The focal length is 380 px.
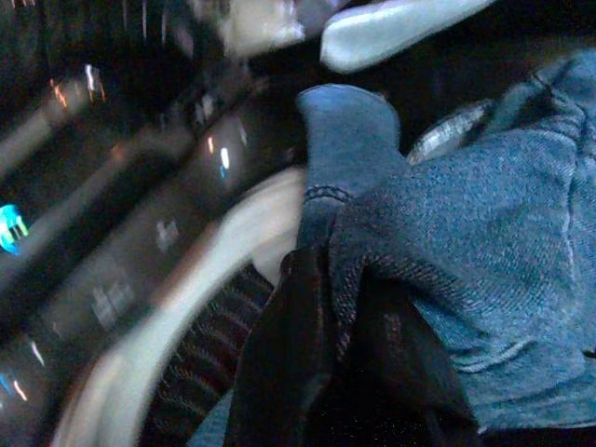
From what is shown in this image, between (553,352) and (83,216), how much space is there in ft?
1.118

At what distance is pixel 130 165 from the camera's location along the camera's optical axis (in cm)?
34.2

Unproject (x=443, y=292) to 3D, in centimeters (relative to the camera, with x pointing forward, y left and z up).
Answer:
(7.1, -2.7, -1.3)

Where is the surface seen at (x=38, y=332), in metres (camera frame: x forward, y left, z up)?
(0.315, 0.219, -0.092)

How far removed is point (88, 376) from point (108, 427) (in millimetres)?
49

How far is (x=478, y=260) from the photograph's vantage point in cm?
7.9

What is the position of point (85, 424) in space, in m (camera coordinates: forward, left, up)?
(0.328, 0.188, -0.175)

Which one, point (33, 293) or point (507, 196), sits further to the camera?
point (33, 293)

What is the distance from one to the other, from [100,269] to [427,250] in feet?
1.105

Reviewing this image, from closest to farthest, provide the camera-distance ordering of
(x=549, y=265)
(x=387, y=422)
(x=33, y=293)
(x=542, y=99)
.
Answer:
(x=387, y=422) < (x=549, y=265) < (x=542, y=99) < (x=33, y=293)

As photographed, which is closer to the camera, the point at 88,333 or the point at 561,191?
the point at 561,191

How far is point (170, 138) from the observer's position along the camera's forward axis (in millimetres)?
360

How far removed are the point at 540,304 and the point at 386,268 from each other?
35 millimetres

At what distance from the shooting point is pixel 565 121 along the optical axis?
119mm

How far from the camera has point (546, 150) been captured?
0.105 m

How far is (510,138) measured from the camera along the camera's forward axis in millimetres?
106

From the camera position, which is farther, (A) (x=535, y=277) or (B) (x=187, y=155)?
(B) (x=187, y=155)

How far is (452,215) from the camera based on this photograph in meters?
0.084

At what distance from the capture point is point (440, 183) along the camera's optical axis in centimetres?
8.9

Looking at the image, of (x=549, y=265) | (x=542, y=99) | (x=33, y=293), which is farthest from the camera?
(x=33, y=293)

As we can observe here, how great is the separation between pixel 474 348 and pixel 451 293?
0.019 metres

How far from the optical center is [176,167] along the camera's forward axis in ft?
1.217
